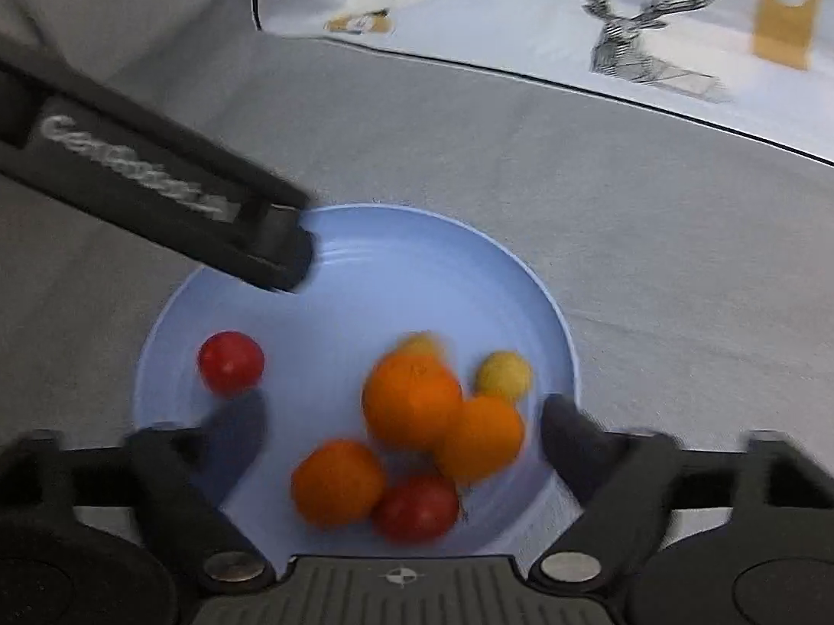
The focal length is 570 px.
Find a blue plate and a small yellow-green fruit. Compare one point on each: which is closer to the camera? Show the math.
Blue plate: at (394, 273), depth ≈ 28.9 cm
Small yellow-green fruit: at (504, 376), depth ≈ 23.5 cm
Compare the depths: 23.5 < 28.9
Closer: small yellow-green fruit
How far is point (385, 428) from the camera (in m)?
0.205
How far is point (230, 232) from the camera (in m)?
0.112
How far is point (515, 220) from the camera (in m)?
0.324
